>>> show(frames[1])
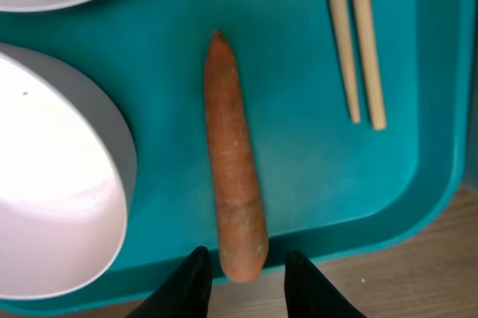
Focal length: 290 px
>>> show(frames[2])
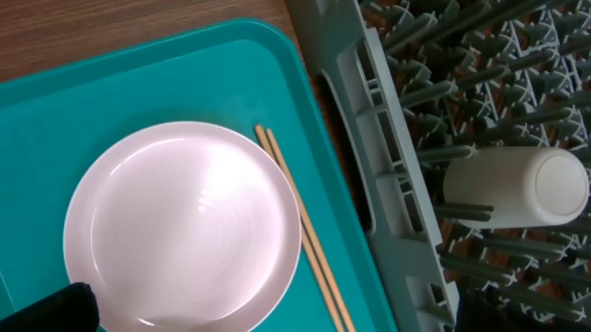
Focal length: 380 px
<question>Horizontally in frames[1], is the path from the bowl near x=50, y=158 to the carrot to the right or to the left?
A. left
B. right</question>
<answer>B</answer>
